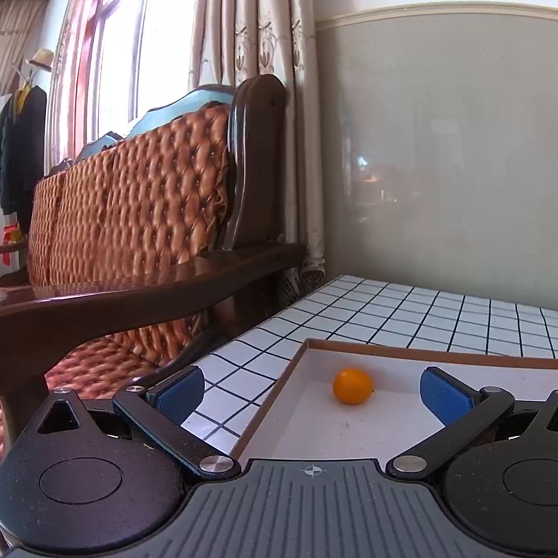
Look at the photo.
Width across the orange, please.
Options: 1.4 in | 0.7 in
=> 1.4 in
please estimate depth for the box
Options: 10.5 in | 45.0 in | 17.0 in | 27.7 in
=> 10.5 in
